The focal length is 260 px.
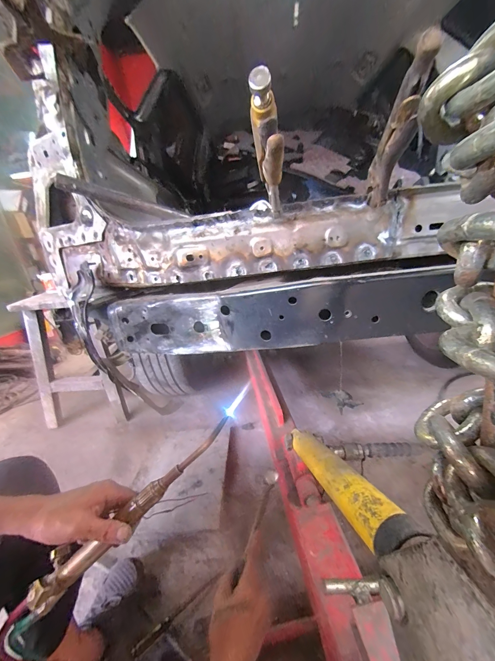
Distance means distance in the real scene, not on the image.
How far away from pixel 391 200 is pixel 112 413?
55.08 inches

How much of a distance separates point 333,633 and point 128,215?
0.83m

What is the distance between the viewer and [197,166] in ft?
6.95

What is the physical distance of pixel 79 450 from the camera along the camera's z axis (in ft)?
3.68

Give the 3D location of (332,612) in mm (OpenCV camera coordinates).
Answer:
(144, 473, 434)

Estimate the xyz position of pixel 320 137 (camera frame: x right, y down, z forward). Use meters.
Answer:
(0.453, -1.178, 1.631)

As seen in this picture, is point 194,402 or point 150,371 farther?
point 194,402

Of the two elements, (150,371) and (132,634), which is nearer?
(132,634)

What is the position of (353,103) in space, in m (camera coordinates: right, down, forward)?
(0.754, -1.590, 1.867)

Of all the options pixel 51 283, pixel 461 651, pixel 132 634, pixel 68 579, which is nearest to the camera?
pixel 461 651

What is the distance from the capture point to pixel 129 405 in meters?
1.39

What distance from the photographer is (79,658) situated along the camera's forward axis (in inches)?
19.48

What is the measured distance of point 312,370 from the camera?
1421 mm

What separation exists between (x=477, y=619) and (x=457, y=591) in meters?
0.01

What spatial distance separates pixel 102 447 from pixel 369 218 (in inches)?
49.86

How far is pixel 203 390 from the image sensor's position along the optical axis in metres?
1.42

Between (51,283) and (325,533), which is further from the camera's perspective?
(51,283)

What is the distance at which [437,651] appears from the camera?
0.544 ft

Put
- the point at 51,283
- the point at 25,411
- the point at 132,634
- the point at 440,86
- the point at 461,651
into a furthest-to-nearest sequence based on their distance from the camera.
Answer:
the point at 25,411
the point at 51,283
the point at 132,634
the point at 461,651
the point at 440,86

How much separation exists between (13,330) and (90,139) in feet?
6.85

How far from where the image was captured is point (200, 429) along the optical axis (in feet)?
3.71

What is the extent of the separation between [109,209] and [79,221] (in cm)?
7.4

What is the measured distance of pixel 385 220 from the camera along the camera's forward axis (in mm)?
418
